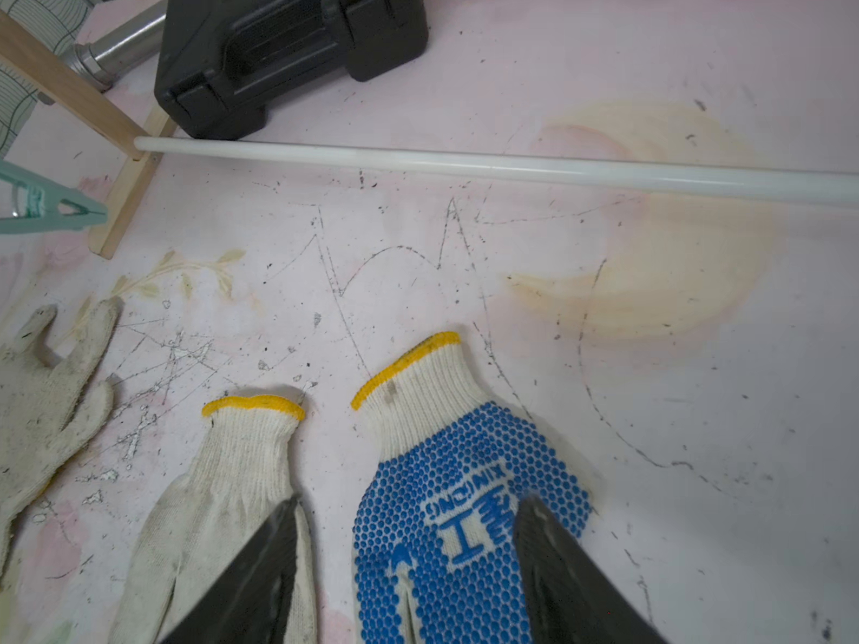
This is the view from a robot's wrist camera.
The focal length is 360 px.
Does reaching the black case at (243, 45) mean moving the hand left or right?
left

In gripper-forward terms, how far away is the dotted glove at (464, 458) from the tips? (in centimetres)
7.8 cm

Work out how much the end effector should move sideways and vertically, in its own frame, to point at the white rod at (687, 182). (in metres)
right 0.145 m, up 0.060 m

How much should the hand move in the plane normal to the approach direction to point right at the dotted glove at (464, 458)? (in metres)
right 0.031 m, down 0.063 m

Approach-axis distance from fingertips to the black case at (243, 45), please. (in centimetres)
30.8 cm

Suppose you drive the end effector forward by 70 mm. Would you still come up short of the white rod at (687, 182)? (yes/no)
yes

